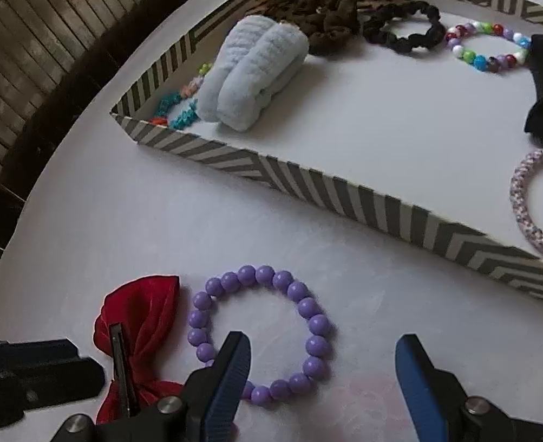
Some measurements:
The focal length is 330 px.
The striped tray seen at (388, 214) is at a depth of 5.0 inches.
The brown scrunchie seen at (329, 17) appears at a camera distance of 8.3 inches.
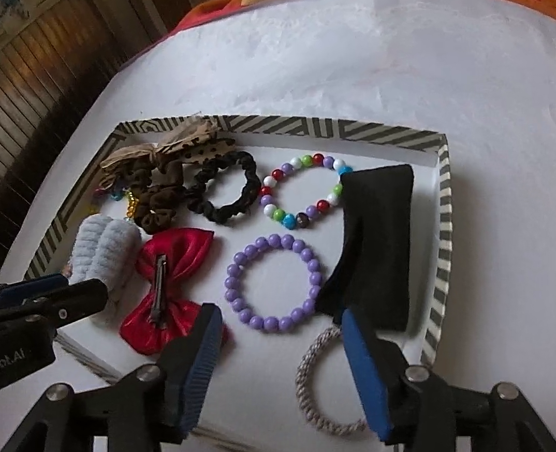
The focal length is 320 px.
The striped-rim tray seen at (445, 239) is at a depth of 6.5 inches.
The spot at (293, 29) appears at a camera distance of 12.5 inches.
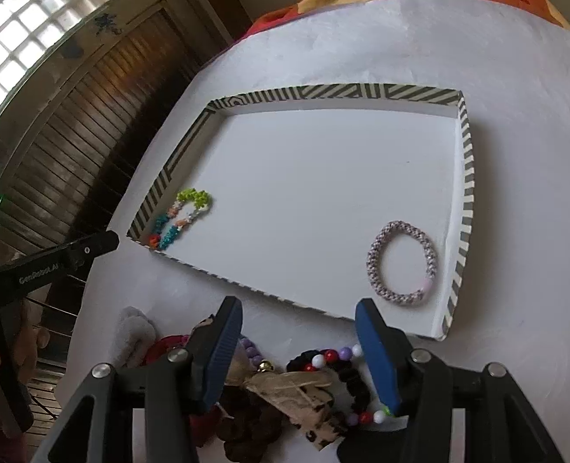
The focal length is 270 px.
The striped-rim white tray seen at (467, 180) is at a depth of 6.5 inches.
The spot at (439, 274) appears at a camera distance of 6.6 inches.
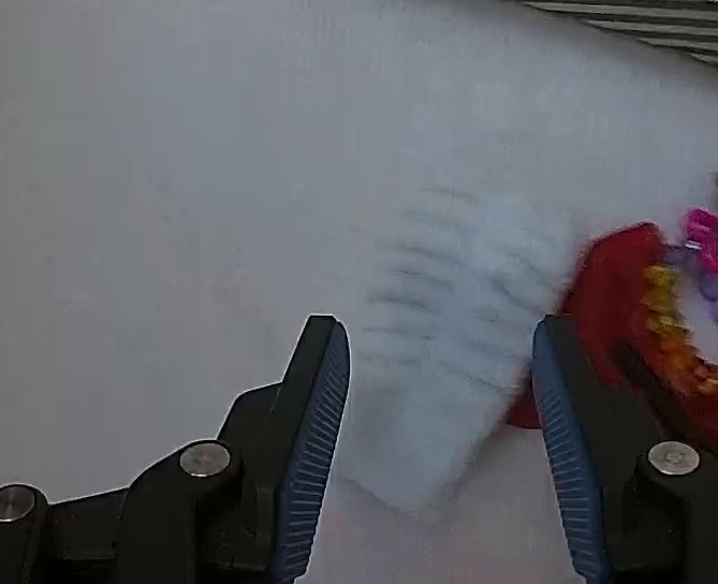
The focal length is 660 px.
The red bow seen at (613, 303) is at a depth of 6.7 inches.
The pale blue comb clip seen at (473, 303) appears at a camera distance of 5.9 inches.
